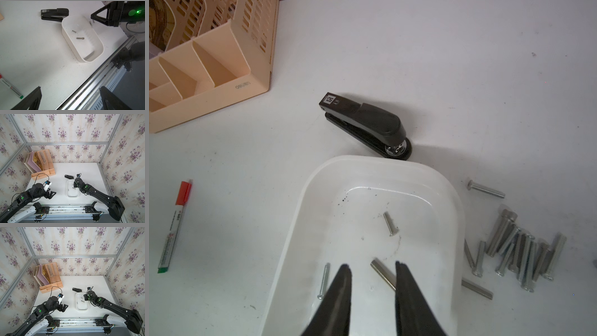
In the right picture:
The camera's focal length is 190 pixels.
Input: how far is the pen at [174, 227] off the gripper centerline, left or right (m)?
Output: left by 0.334 m
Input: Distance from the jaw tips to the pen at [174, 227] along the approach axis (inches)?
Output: 7.1 in
